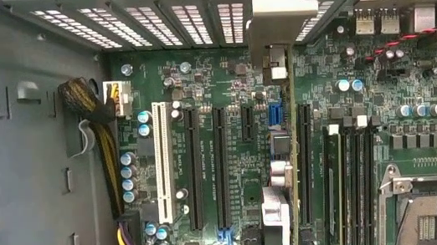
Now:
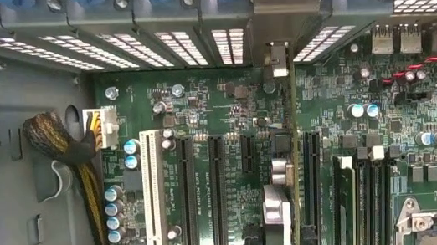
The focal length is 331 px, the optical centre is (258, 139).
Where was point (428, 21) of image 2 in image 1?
[404, 5]
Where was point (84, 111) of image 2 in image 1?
[105, 83]
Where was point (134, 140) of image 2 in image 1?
[146, 112]
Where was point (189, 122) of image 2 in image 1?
[195, 96]
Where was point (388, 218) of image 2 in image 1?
[372, 183]
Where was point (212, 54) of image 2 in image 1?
[216, 32]
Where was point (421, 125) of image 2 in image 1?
[401, 99]
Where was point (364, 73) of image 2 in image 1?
[349, 51]
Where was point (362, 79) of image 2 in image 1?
[348, 58]
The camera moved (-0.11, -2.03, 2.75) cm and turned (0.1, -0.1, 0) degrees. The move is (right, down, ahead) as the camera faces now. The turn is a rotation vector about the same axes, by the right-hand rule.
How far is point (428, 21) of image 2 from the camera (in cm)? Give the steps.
Same point in image 1: (404, 5)
Lens distortion: small
With the camera's turn undone = (404, 5) rotated by (-0.1, 0.1, 0) degrees = (405, 6)
Parallax in x = 405 - 428 = -23 px
Pixels from centre = 405 - 258 = 147 px
Depth = (focal length × move right - pixels from centre × move ahead) / parallax = (331 × (-0.11) - 147 × 2.75) / (-23) = (-36.41 - 404.25) / (-23) = -440.66 / (-23) = 19.2 cm
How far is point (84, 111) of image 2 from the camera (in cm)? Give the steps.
Same point in image 1: (105, 83)
Lens distortion: small
With the camera's turn undone = (105, 83) rotated by (-0.1, 0.1, 0) degrees = (106, 84)
Parallax in y = 84 - 111 = -27 px
Pixels from centre = 84 - 139 = -55 px
Depth = (focal length × move down - pixels from centre × move ahead) / parallax = (331 × (-2.03) - (-55) × 2.75) / (-27) = (-671.93 - (-151.25)) / (-27) = -520.68 / (-27) = 19.3 cm
